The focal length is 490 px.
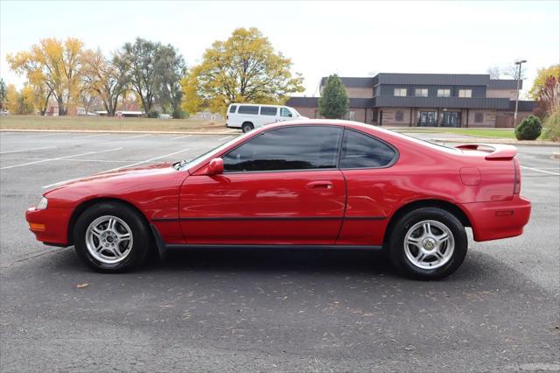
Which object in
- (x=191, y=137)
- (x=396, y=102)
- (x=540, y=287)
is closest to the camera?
(x=540, y=287)

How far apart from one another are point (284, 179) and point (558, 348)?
243 cm

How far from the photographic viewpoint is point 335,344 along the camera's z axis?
320 centimetres

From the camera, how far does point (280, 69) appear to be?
4694 cm

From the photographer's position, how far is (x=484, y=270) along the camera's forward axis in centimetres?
480

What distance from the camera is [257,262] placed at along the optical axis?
5.04 meters

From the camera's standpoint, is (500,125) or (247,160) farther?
(500,125)

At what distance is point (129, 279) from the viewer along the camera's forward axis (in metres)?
4.46

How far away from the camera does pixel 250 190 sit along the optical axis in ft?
14.5

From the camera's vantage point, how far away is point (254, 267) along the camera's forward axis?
15.9 feet

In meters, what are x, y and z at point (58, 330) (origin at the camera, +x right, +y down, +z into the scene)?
(-1.54, 1.00, 3.38)

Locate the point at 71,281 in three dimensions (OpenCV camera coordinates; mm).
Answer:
(-1887, 859, 4402)

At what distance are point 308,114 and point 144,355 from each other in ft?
219

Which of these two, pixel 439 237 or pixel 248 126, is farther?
pixel 248 126

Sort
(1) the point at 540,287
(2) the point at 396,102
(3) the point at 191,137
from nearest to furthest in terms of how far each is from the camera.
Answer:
(1) the point at 540,287, (3) the point at 191,137, (2) the point at 396,102

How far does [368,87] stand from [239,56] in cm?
3029

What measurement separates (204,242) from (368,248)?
5.03 ft

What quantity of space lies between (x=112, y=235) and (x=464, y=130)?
54.9 m

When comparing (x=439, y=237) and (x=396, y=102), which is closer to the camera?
(x=439, y=237)

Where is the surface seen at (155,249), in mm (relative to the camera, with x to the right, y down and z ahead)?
(-1345, 675, 5250)

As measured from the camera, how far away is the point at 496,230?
4.49m

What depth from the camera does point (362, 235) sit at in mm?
4465

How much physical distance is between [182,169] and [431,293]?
2.52 m
